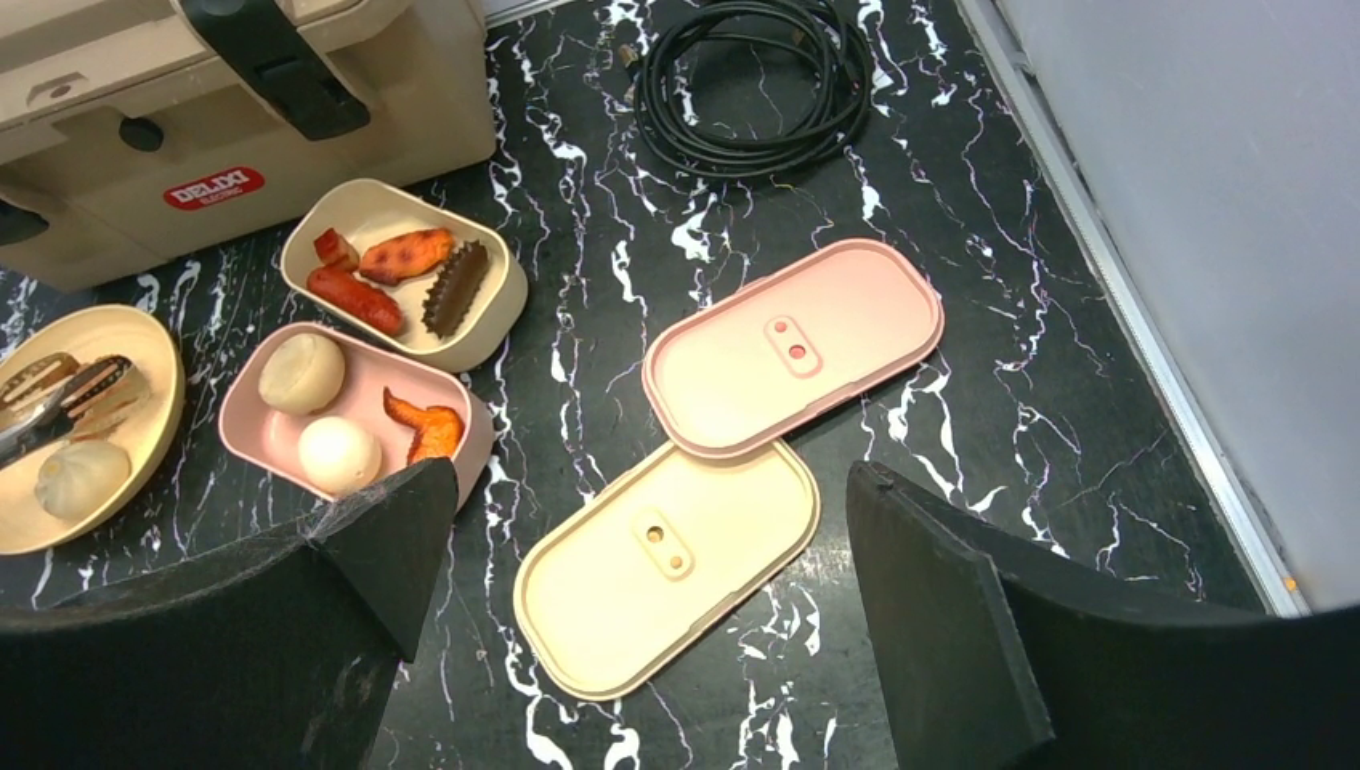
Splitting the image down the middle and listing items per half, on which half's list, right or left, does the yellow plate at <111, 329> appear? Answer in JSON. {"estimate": "left"}
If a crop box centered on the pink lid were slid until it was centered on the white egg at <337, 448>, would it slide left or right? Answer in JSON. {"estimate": "left"}
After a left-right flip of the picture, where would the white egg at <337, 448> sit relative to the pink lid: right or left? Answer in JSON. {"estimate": "right"}
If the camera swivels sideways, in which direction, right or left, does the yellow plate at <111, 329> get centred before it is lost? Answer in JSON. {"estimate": "left"}
